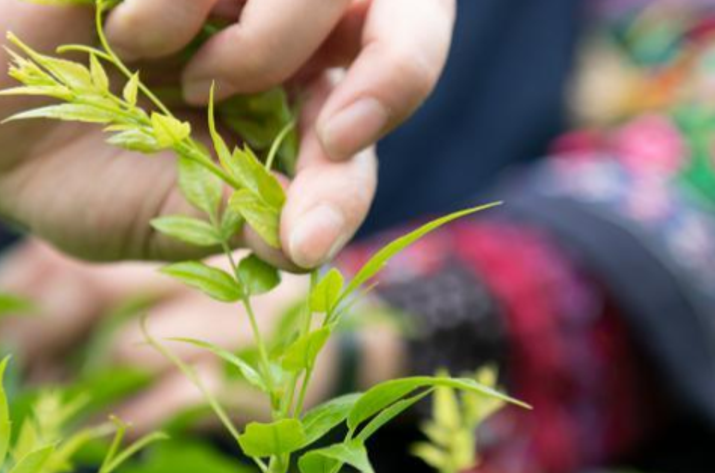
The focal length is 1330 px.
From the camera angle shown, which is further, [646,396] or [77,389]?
[646,396]

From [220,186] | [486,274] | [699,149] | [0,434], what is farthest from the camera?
[699,149]

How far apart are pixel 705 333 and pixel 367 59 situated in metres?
0.51

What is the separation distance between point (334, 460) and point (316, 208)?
2.4 inches

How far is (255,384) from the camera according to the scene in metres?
0.27

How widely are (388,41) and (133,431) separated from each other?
1.18 ft

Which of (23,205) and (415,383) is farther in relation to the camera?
(23,205)

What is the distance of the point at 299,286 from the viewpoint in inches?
28.8

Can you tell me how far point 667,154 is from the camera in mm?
877

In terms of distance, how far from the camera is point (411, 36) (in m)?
0.32

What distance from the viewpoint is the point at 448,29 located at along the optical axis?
1.09ft

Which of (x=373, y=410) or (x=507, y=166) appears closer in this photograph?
(x=373, y=410)

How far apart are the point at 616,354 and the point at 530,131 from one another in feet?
0.87

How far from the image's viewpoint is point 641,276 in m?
0.77

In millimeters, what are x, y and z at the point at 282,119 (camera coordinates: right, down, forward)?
(-19, -30, 344)

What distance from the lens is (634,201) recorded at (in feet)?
2.67

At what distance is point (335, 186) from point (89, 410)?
7.3 inches

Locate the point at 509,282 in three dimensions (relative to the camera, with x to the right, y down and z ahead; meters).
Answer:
(0.08, 0.03, 0.74)

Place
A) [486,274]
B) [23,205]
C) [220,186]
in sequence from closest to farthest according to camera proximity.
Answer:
[220,186] → [23,205] → [486,274]

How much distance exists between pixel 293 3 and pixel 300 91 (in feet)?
0.18

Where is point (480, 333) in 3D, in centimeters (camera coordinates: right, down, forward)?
(7, 5, 72)

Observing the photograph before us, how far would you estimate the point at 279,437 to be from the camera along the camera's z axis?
0.83ft

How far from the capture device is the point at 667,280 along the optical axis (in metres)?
0.78
